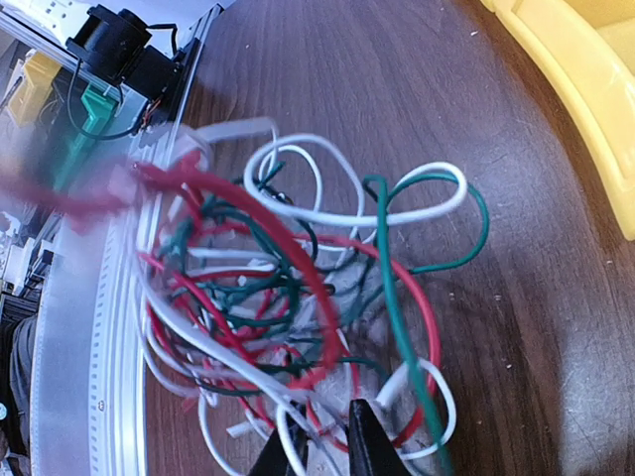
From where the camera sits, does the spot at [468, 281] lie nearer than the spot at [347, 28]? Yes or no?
Yes
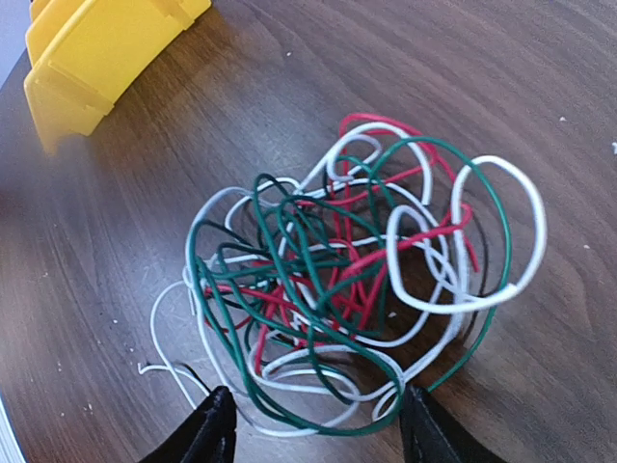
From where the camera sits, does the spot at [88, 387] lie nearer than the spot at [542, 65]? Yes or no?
No
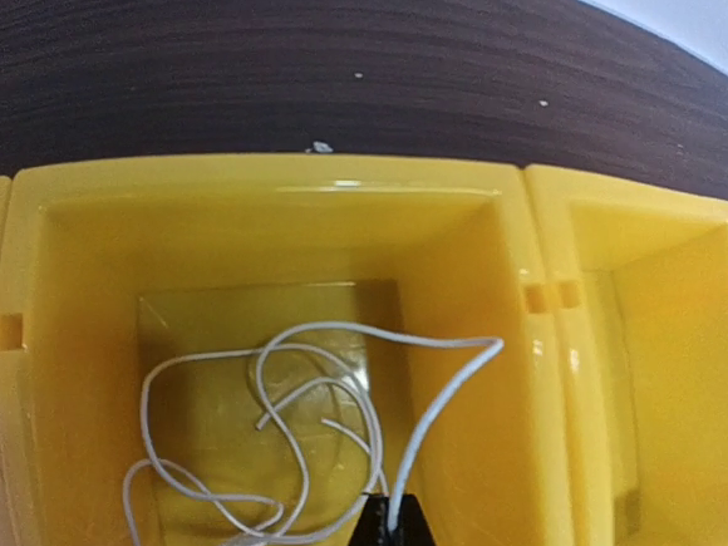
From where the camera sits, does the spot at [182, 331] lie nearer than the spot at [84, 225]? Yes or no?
No
